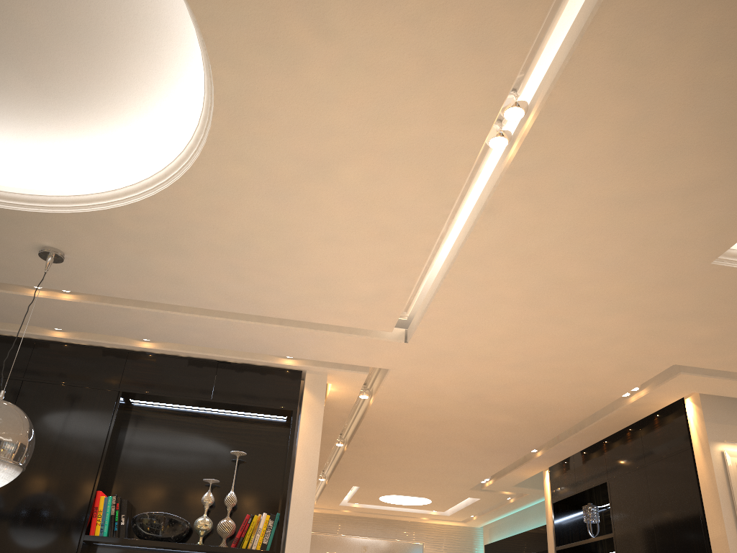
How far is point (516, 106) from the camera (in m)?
2.317
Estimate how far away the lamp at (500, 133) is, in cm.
251.1
